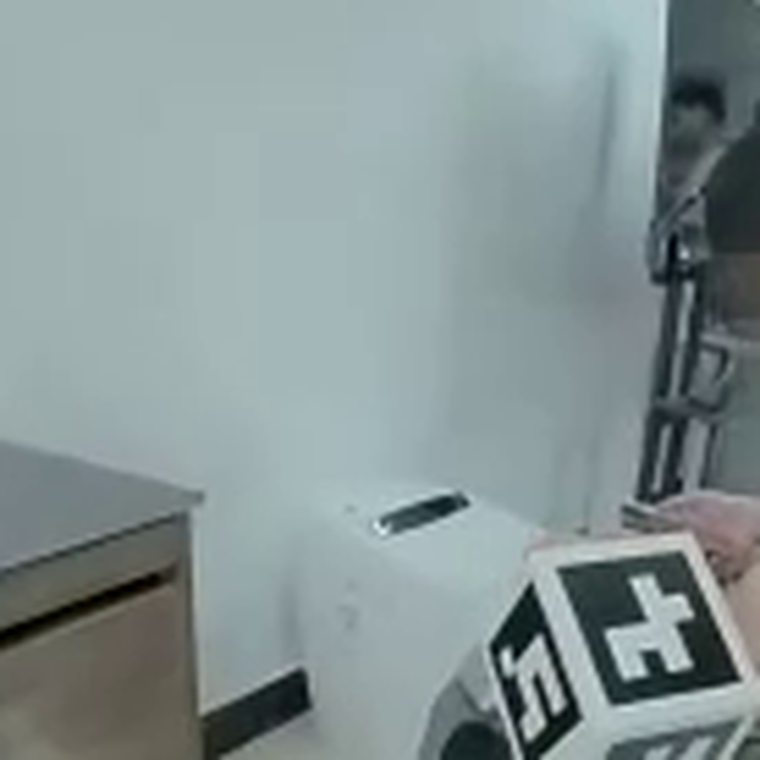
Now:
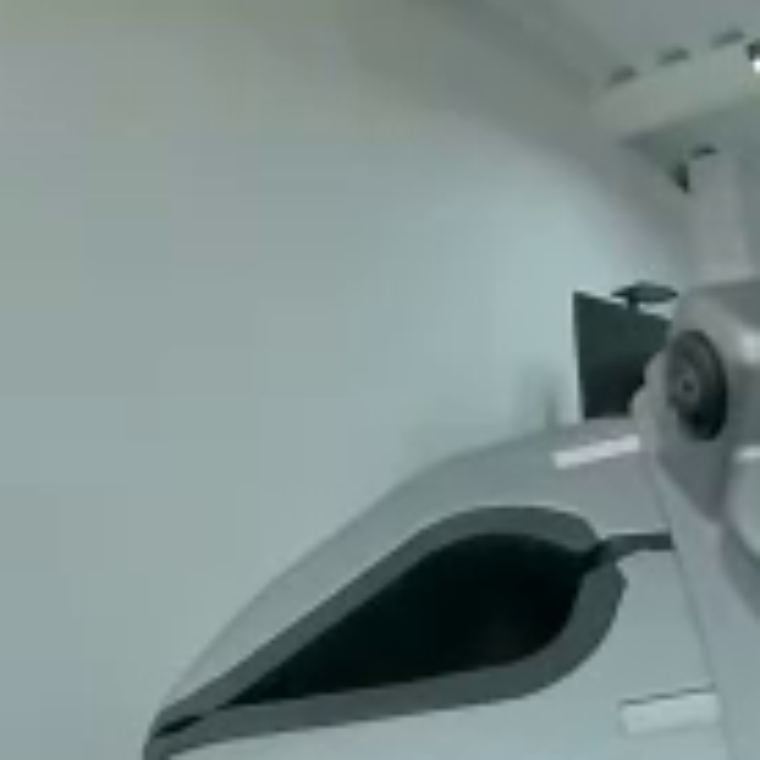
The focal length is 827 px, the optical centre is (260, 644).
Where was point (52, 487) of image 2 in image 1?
[50, 76]
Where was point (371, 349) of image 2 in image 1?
out of view
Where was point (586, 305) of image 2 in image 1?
out of view
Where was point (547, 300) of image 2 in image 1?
out of view
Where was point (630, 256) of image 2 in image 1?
out of view
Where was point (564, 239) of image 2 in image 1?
out of view
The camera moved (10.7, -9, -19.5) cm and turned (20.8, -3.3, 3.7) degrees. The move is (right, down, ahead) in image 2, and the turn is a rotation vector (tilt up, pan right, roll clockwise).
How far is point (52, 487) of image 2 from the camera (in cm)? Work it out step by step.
Match in image 1: (50, 76)
Lens distortion: too large to triangulate
Depth ≈ 150.2 cm
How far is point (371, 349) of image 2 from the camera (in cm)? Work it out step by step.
Match in image 1: out of view, so can't triangulate
Depth ≈ 209.3 cm
